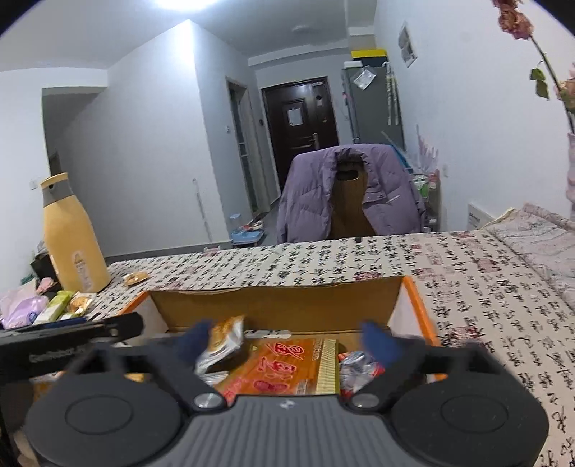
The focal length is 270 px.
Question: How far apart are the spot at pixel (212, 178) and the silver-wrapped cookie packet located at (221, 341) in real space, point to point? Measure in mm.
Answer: Approximately 2544 mm

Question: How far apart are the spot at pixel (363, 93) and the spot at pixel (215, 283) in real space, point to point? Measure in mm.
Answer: Approximately 2711 mm

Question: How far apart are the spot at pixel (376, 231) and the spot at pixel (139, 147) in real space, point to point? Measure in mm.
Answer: Approximately 2774 mm

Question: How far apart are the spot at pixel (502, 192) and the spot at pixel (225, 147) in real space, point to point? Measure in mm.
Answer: Approximately 2720 mm

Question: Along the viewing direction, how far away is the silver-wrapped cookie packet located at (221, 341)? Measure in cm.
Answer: Approximately 27.8 cm

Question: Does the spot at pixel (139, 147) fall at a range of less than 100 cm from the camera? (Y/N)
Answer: N

